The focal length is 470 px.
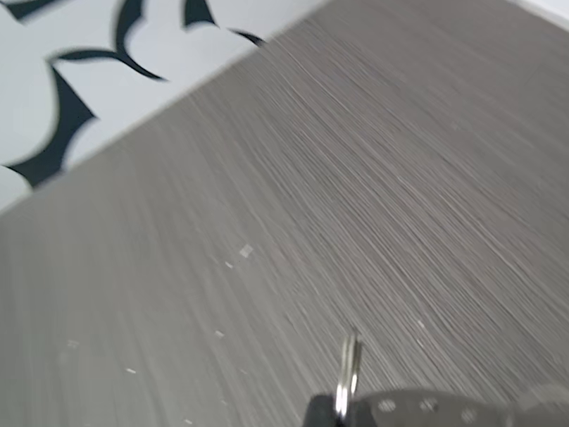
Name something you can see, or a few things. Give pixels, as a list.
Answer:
- small split ring [349, 370]

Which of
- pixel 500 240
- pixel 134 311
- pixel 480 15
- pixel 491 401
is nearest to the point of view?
pixel 491 401

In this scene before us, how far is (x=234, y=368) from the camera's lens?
37.4 cm

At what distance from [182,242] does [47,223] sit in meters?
0.173

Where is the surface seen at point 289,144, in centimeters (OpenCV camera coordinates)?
(0.7, -6.7, 47.7)

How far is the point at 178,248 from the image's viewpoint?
45.7 cm

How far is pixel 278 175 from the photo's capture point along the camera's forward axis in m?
0.458

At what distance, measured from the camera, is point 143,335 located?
42.0cm

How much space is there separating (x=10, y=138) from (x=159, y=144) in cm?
19.6

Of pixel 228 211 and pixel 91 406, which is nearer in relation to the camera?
pixel 91 406

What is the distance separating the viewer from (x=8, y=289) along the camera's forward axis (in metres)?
0.508

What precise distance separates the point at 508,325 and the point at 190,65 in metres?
0.506

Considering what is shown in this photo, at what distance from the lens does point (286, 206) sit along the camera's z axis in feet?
1.429

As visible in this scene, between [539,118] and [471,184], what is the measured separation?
0.089 meters

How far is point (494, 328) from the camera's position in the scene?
314 millimetres

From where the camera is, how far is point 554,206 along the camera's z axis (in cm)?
34.0

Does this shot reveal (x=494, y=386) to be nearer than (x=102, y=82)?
Yes

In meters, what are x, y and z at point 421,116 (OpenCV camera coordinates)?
(0.132, -0.088, 0.434)
